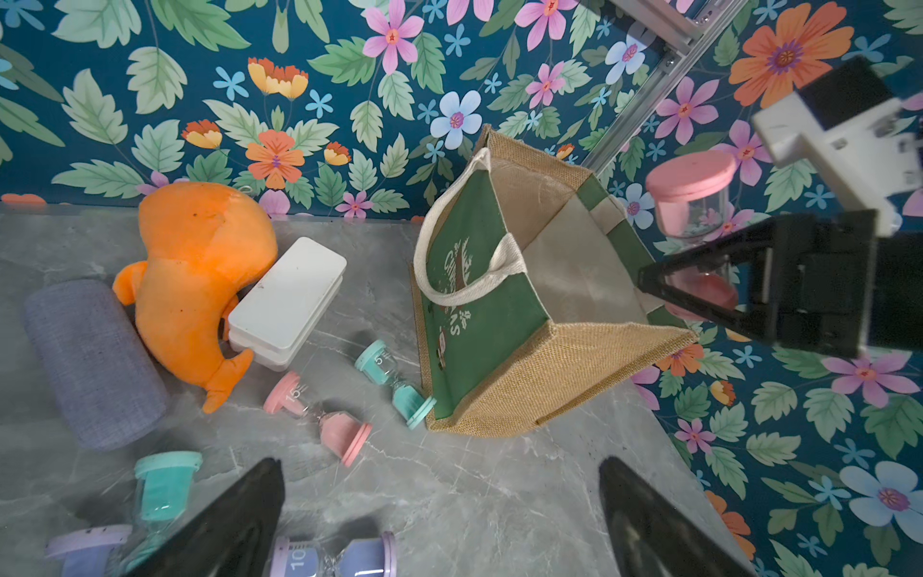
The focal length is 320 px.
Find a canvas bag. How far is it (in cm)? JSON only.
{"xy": [540, 327], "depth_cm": 24.7}
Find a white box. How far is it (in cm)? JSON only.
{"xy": [274, 319], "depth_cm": 33.4}
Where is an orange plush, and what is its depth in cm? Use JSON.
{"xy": [206, 229], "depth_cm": 31.7}
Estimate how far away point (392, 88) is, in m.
0.42
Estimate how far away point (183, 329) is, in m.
0.30
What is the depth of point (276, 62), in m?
0.35
